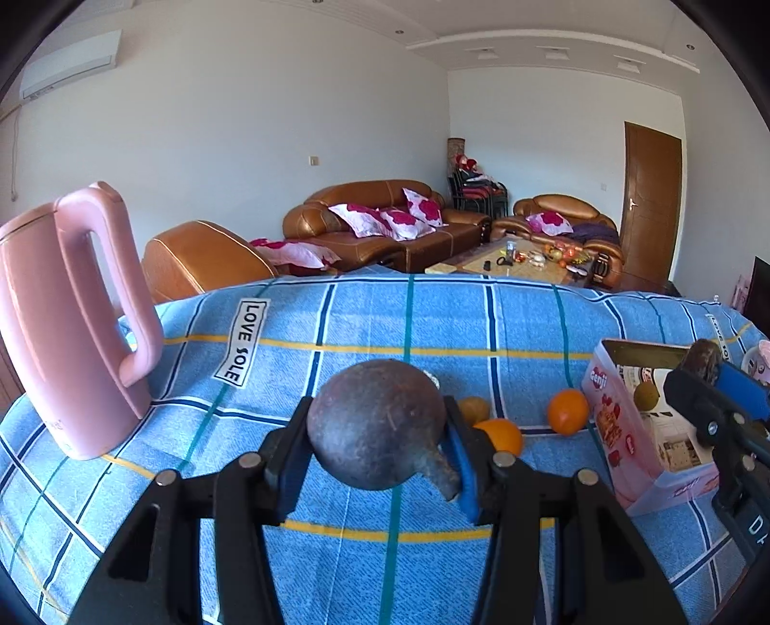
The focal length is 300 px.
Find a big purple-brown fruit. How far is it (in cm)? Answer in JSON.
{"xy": [378, 417], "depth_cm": 8.6}
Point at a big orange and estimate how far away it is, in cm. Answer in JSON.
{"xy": [568, 408], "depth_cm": 17.7}
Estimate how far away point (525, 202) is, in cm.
317.4
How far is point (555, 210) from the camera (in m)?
2.912
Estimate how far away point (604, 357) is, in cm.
19.0
